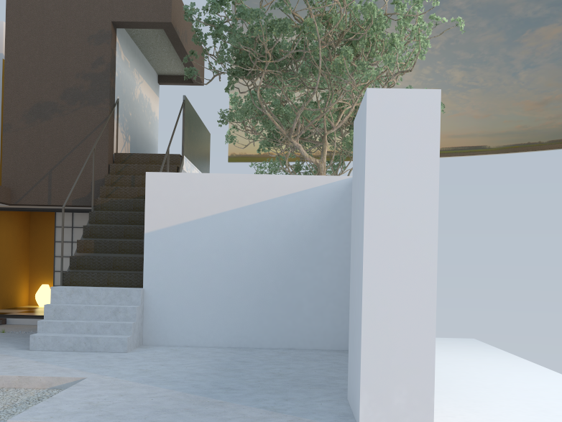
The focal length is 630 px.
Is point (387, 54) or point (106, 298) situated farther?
point (387, 54)

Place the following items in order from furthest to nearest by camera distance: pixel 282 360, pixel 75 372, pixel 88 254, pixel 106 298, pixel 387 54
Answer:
pixel 387 54
pixel 88 254
pixel 106 298
pixel 282 360
pixel 75 372

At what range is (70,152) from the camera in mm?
10549

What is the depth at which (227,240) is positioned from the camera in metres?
8.21

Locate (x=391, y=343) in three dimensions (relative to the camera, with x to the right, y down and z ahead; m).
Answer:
(0.72, 0.87, 4.09)

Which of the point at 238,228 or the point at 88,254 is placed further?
the point at 88,254

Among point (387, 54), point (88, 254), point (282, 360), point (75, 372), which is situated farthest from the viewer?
point (387, 54)

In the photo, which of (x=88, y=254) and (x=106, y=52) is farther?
(x=106, y=52)

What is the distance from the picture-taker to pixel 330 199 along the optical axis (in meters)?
8.23

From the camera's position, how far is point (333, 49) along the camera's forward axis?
994cm

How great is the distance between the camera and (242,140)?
75.3 feet

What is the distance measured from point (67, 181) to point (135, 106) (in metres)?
2.43

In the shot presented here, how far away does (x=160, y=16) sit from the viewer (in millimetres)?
10707

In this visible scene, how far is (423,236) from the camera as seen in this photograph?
415 cm

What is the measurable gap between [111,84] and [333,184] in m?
4.62

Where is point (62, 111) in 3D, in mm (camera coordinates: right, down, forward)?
(-3576, -1615, 10610)

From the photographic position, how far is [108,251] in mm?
8932

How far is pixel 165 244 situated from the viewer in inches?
324

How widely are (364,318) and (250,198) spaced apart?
14.2 feet

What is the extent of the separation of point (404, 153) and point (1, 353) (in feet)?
17.5

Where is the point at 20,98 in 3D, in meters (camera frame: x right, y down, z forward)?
(-4.28, -1.83, 10.65)

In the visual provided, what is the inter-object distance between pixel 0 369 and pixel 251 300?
314cm

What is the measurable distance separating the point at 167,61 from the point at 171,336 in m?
6.98
